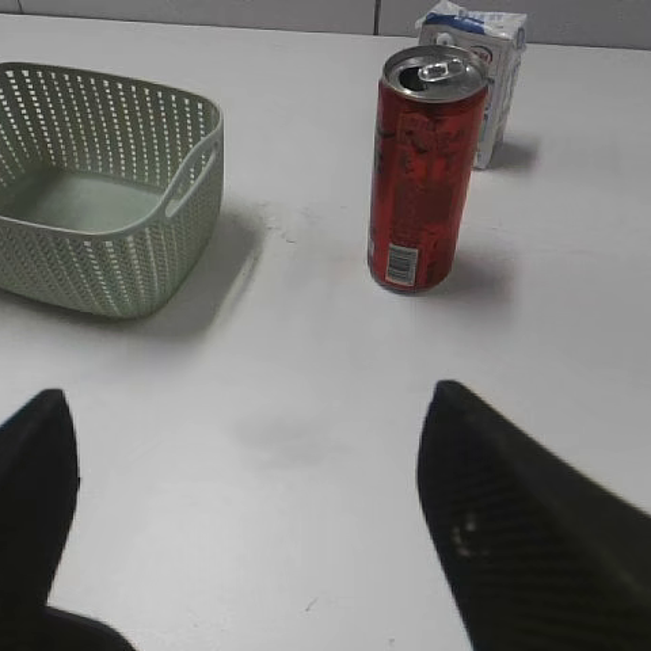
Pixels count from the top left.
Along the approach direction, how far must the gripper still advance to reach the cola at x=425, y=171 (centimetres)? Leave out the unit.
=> 24.9
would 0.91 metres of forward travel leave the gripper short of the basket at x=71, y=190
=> no
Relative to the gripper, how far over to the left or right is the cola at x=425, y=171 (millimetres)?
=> right: 98
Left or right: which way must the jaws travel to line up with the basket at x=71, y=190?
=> left
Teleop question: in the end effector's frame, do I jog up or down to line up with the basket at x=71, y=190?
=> down
